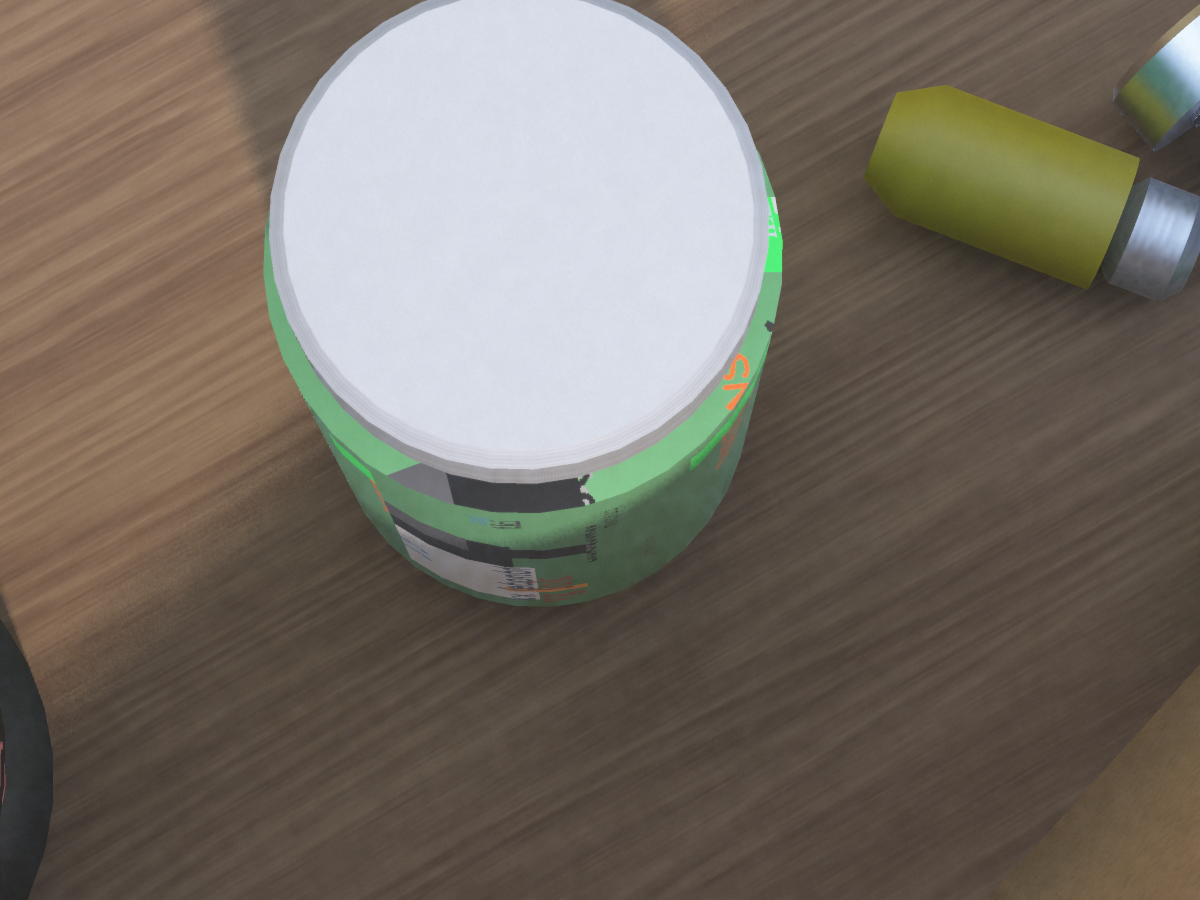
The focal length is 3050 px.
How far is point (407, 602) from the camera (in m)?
0.494
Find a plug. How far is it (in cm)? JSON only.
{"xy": [1032, 193], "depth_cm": 48.3}
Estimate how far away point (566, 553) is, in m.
0.430
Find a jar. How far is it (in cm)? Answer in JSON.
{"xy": [526, 289], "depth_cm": 37.4}
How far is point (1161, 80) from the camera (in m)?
0.482
